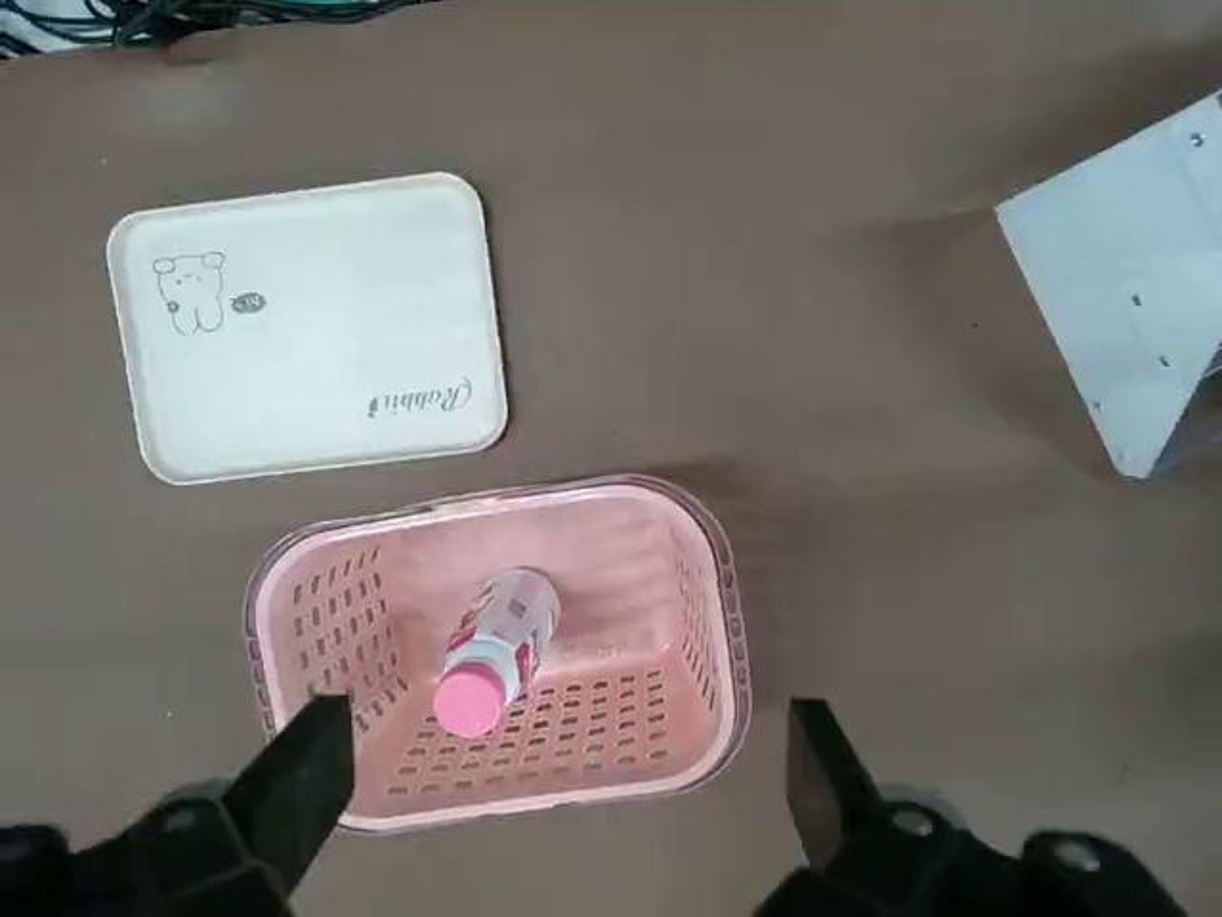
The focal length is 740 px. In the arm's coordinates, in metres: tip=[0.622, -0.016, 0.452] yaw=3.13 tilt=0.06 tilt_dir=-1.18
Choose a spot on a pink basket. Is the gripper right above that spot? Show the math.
Pink basket: pixel (634, 711)
Where the gripper would land: (626, 490)
Gap right in the picture: about 0.008 m
Gap up in the picture: about -0.156 m
Picture right, in the arm's axes = (cos(yaw), sin(yaw)) = (cos(3.13), sin(3.13)) = (-1.000, 0.012)
Picture up, in the arm's axes = (-sin(yaw), cos(yaw)) = (-0.012, -1.000)
Move = gap right * picture right + gap up * picture up = 0.008 * (-1.000, 0.012) + (-0.156) * (-0.012, -1.000) = (-0.006, 0.156) m
Target = tip + move = (0.622, -0.016) + (-0.006, 0.156) = (0.616, 0.140) m
Length of the move = sqrt((-0.006)^2 + 0.156^2) = 0.156 m
Lined up (within 0.02 m)? 0.156 >= 0.02, so no
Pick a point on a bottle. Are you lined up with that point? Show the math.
Bottle: pixel (493, 650)
Where the gripper would land: (626, 490)
Gap right in the picture: about -0.075 m
Gap up in the picture: about -0.079 m
Picture right, in the arm's axes = (cos(yaw), sin(yaw)) = (cos(3.13), sin(3.13)) = (-1.000, 0.012)
Picture up, in the arm's axes = (-sin(yaw), cos(yaw)) = (-0.012, -1.000)
Move = gap right * picture right + gap up * picture up = -0.075 * (-1.000, 0.012) + (-0.079) * (-0.012, -1.000) = (0.076, 0.078) m
Target = tip + move = (0.622, -0.016) + (0.076, 0.078) = (0.698, 0.062) m
Length of the move = sqrt(0.076^2 + 0.078^2) = 0.109 m
Lined up (within 0.02 m)? 0.109 >= 0.02, so no
